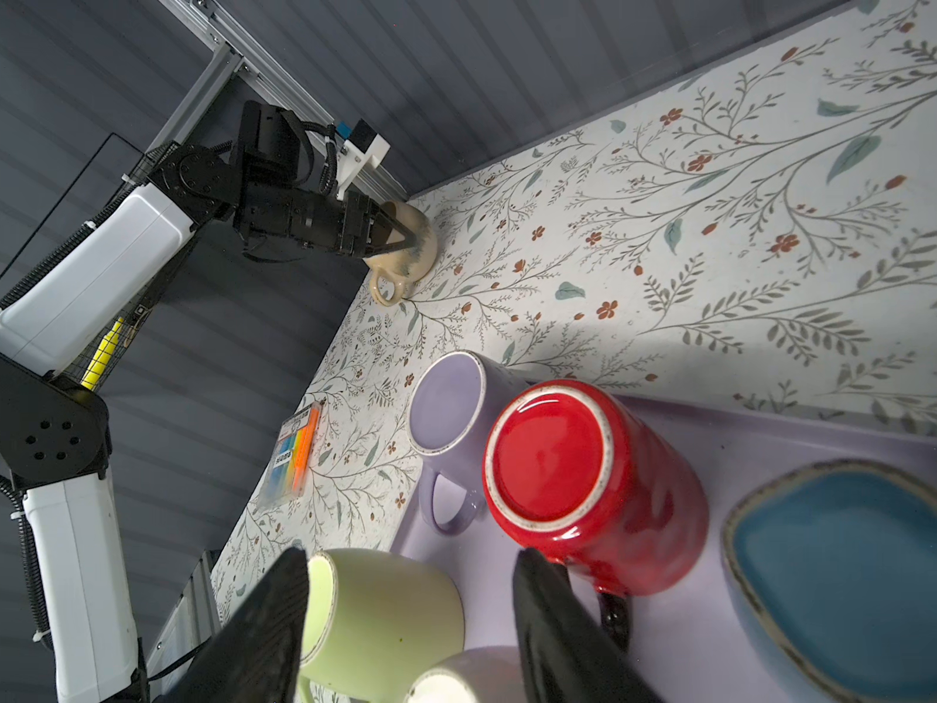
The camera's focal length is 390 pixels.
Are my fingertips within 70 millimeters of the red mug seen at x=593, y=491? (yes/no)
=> No
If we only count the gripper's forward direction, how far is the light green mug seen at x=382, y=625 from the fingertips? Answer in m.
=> About 0.079 meters
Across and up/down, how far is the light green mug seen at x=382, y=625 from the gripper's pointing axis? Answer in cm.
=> Left 1.5 centimeters, down 16.2 centimeters
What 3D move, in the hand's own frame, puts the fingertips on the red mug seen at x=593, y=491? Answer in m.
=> Right 0.079 meters, down 0.041 meters, forward 0.060 meters
